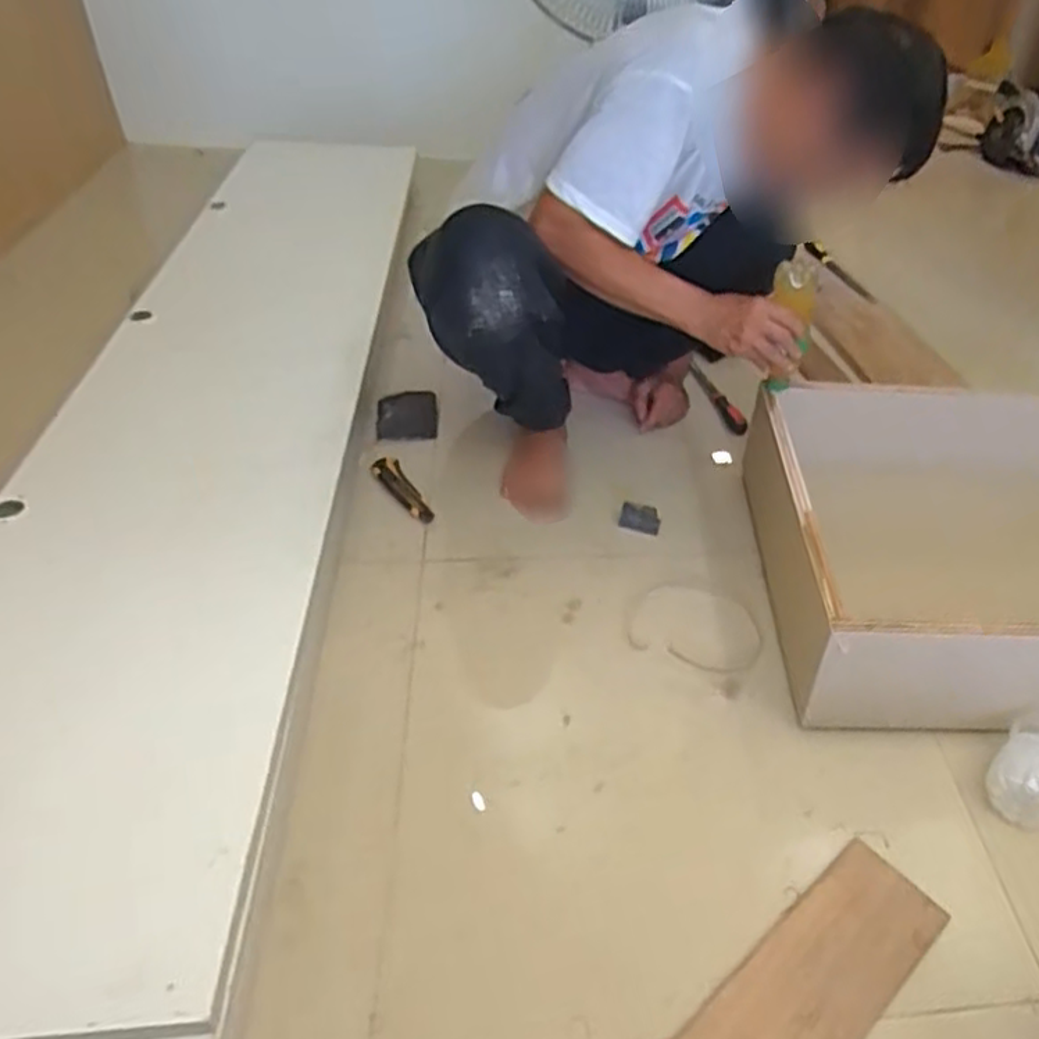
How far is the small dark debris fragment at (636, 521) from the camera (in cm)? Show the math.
Edges: (619, 513), (660, 524)
Physical size ≈ 6.3 cm
Apparent size = √((660 − 619)² + (524 − 513)²) = 42 px
Focal length ≈ 850 px
Distance from the camera = focal length × physical size ÷ apparent size = 850 × 6.3 ÷ 42 = 127.5 cm
